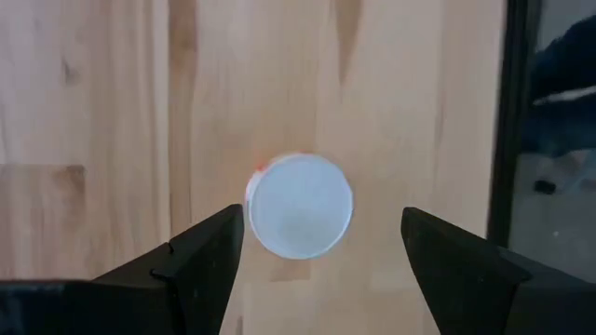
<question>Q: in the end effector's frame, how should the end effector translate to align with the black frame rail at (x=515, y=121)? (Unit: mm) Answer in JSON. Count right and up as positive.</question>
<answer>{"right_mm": 157, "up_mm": 12}</answer>
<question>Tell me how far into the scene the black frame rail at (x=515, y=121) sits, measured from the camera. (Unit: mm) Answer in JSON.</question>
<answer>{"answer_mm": 232}</answer>
